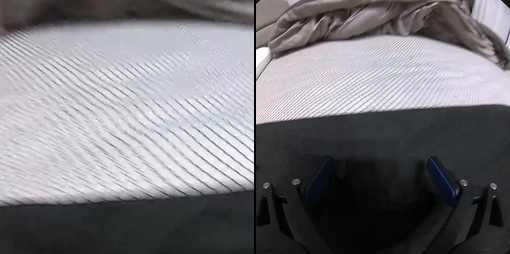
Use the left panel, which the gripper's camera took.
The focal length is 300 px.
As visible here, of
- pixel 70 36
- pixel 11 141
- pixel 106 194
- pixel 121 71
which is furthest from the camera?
pixel 70 36

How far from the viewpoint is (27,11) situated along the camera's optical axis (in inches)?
22.48

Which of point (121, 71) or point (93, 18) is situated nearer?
point (121, 71)

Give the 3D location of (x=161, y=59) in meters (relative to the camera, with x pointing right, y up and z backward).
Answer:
(0.041, 0.089, -0.389)

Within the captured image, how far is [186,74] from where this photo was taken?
13.73 inches

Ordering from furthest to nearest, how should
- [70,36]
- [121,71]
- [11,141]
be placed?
[70,36]
[121,71]
[11,141]

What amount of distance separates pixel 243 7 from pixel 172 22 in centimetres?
16.0

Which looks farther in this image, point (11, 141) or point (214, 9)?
point (214, 9)

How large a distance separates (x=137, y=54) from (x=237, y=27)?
0.833ft

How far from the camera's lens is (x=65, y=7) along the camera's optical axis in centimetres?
59.6

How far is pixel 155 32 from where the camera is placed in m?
0.489

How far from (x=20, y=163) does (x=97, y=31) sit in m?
0.329

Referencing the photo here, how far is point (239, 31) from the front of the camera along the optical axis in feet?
1.681

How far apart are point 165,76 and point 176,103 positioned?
2.46 inches

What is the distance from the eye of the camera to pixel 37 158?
0.776 ft

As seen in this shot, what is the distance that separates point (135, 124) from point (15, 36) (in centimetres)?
39.0

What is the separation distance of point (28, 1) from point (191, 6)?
0.331 meters

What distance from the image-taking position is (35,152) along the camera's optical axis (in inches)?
9.54

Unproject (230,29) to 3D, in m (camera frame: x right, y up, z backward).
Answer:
(0.180, 0.189, -0.519)

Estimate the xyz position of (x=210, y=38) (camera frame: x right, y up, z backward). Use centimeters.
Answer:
(12.7, 14.8, -46.5)

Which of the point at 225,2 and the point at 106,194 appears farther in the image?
the point at 225,2

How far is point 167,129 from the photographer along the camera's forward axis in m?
0.257

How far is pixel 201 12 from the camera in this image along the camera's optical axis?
568 millimetres
